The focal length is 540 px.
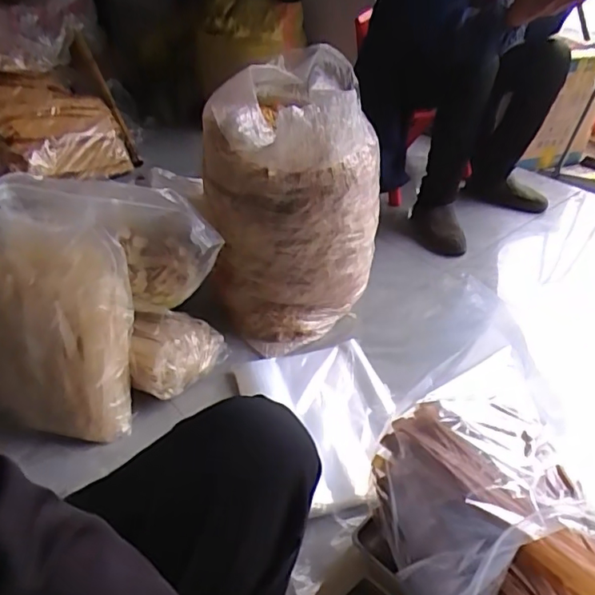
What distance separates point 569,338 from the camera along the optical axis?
2098mm

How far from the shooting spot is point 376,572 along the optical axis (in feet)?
2.317

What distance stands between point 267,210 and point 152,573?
2.418 feet

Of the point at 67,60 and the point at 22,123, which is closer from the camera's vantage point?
the point at 22,123

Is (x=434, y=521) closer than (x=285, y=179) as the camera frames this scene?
Yes

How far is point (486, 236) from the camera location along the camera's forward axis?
1485 mm

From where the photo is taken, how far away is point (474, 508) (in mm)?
527

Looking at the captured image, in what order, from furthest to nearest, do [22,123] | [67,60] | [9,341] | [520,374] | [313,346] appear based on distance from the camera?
[67,60] > [22,123] > [313,346] > [9,341] > [520,374]

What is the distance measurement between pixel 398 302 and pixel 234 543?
0.950 metres

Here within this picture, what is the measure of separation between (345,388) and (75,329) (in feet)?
1.636

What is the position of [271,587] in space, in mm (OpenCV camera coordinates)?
(-21, 234, 437)

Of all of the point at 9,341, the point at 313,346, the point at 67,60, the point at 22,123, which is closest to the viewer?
the point at 9,341

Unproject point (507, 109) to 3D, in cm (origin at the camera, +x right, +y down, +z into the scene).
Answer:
(55.3, -49.4, 142.4)

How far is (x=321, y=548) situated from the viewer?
0.804 metres

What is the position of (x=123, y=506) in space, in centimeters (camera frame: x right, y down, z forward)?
(-14.2, 17.1, 44.2)

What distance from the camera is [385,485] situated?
2.343ft

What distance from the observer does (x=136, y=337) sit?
1.001m

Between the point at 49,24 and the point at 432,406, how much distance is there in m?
2.253

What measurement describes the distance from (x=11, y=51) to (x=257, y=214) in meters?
1.435

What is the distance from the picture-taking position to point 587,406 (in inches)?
78.66

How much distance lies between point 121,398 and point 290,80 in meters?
0.726

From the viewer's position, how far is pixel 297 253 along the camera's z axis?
41.81 inches

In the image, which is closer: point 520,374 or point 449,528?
point 449,528
